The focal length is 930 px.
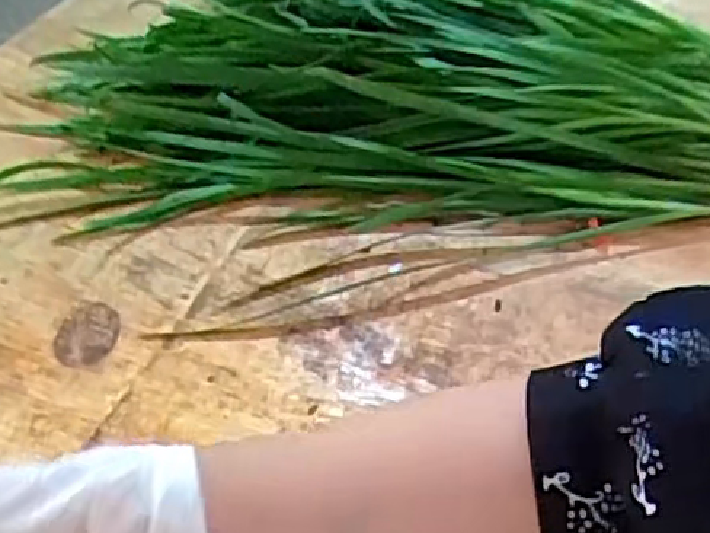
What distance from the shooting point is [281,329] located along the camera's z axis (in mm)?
530

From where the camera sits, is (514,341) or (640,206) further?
(640,206)

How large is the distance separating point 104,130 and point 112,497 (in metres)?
0.428

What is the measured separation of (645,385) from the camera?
0.942 ft

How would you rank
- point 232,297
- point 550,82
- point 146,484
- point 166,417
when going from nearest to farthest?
point 146,484 < point 166,417 < point 232,297 < point 550,82

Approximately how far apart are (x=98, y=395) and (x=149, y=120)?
238 millimetres

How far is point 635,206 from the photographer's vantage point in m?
0.587

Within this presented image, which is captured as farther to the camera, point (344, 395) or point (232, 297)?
point (232, 297)

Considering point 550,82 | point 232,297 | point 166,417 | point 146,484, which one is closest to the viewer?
point 146,484

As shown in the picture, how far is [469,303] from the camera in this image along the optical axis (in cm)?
54.4

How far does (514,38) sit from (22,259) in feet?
1.194

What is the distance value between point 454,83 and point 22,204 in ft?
0.977

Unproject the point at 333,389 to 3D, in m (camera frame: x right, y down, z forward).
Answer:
(-0.011, 0.066, 0.497)

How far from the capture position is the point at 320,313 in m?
0.536

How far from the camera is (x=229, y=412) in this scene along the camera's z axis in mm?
490

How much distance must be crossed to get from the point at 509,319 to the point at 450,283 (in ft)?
0.148

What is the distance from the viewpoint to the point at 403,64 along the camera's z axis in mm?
644

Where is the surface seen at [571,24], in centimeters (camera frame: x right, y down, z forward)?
(15.9, -17.8, 67.1)

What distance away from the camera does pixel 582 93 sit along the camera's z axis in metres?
0.609

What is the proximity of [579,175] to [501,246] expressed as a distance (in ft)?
0.237

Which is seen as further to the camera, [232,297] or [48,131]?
[48,131]

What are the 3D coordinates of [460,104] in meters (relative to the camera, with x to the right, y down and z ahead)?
(0.071, -0.110, 0.621)

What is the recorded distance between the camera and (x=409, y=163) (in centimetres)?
61.7
